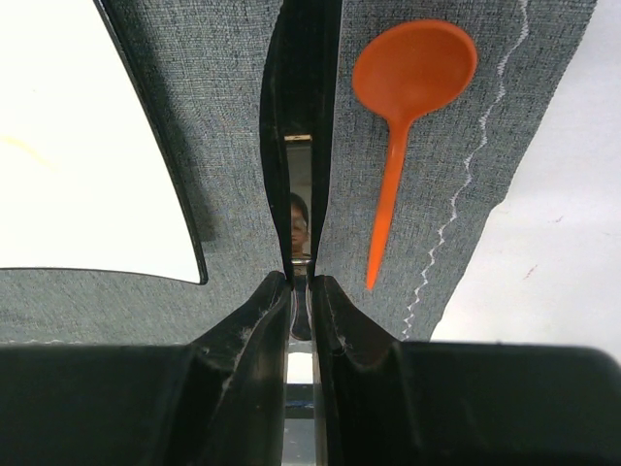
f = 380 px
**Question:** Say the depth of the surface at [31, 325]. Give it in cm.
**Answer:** It's roughly 31.7 centimeters from the lens.

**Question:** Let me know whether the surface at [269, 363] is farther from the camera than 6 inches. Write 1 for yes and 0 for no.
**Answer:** 0

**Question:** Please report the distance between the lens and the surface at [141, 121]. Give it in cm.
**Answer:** Maybe 14.8 centimeters.

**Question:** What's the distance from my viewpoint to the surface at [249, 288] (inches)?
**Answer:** Somewhere near 10.3 inches.

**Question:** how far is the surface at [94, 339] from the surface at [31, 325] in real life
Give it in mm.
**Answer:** Roughly 50 millimeters in a straight line.

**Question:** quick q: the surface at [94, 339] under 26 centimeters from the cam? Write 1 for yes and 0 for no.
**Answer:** 0

